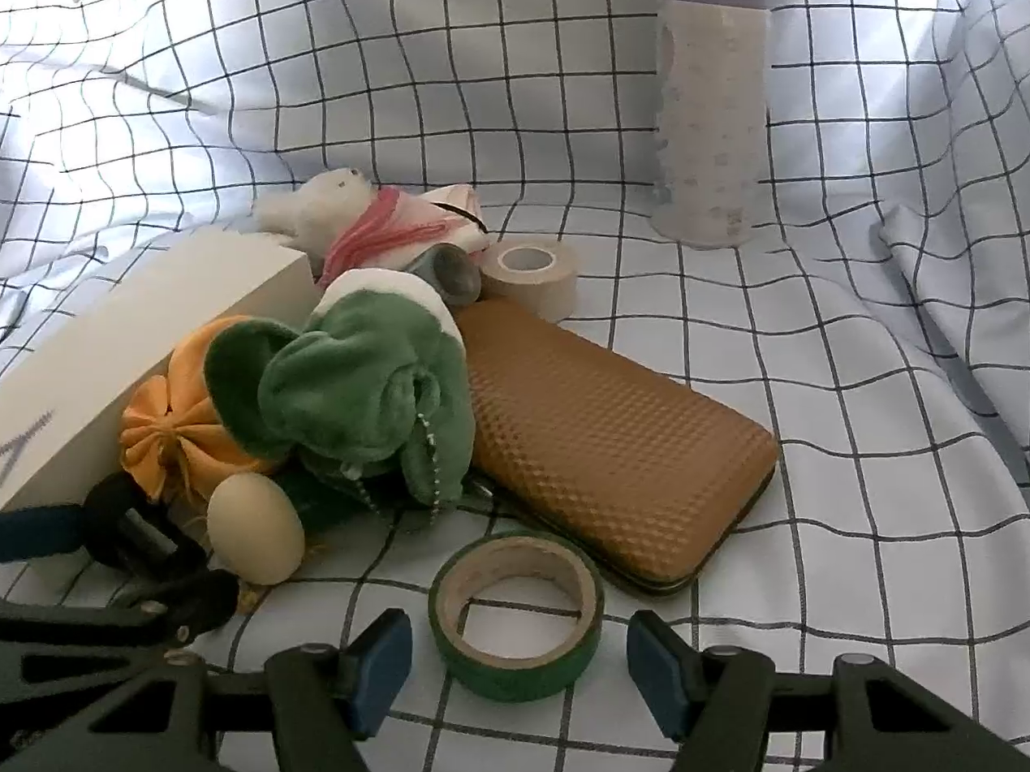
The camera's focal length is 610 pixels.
Would shifting the bottle near (713, 18) a little to the left in the picture bring it closer to the green tape roll there?
a. yes b. no
a
Moving the center of a region of interest from the green tape roll over to the bottle near (713, 18), is the horizontal move to the left or right?
a. left b. right
b
Suppose a robot must pull the white box near (41, 439), not push it, so it ends up further off-centre in the image. Which side of the white box near (41, 439) should the gripper hold, right or left?
a. right b. left
b
